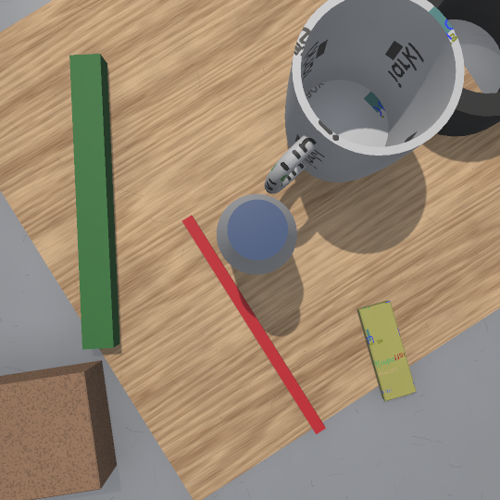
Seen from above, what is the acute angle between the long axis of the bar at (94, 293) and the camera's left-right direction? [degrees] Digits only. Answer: 87
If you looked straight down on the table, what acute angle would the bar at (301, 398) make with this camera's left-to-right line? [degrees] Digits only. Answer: 58
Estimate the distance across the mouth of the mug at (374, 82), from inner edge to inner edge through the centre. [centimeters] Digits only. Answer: 8.1
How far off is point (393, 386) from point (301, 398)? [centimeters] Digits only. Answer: 6.8
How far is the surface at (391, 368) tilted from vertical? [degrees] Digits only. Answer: 90
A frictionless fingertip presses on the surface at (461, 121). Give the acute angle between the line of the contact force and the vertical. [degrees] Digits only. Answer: 90
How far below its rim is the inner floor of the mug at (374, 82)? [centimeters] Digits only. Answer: 10.1
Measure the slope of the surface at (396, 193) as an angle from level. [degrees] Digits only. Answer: 0
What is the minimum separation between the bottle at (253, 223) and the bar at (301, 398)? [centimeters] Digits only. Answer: 0.7
